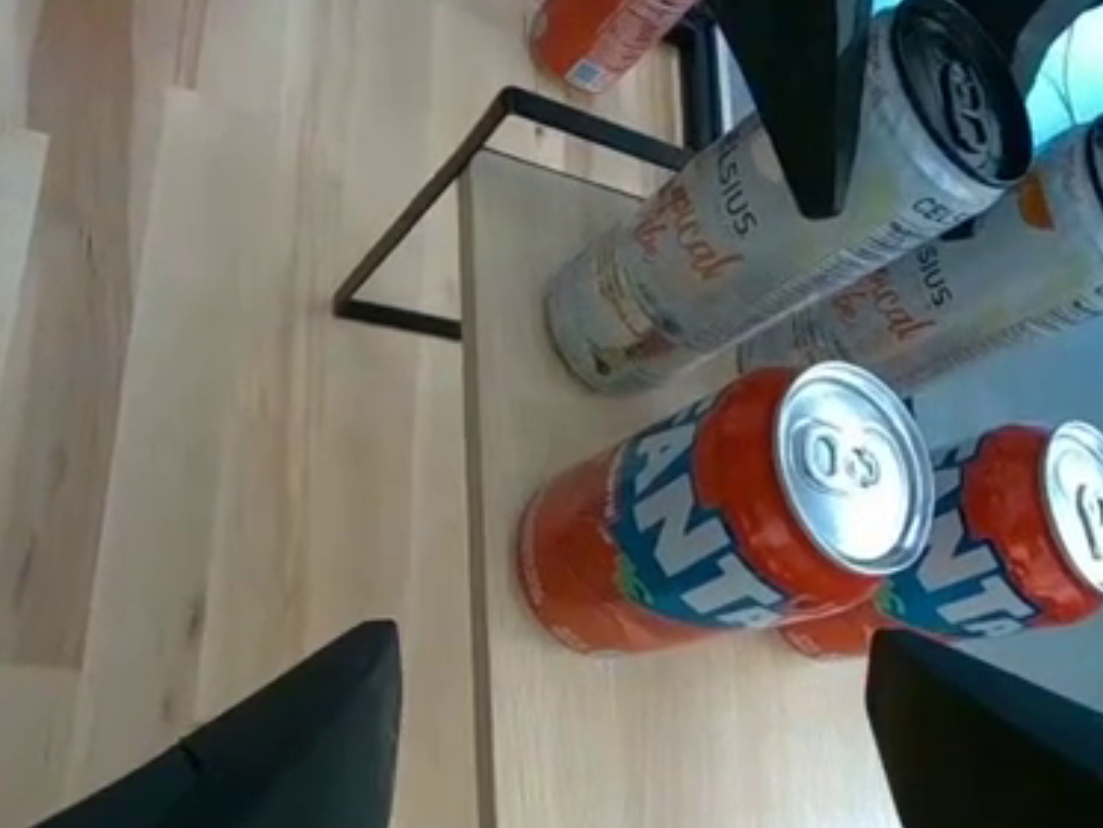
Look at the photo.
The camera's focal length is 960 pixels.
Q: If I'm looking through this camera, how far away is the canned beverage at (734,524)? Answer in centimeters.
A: 22.6 centimeters
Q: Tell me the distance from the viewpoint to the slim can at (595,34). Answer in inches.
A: 21.8 inches
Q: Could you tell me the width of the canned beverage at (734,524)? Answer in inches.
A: 2.3 inches
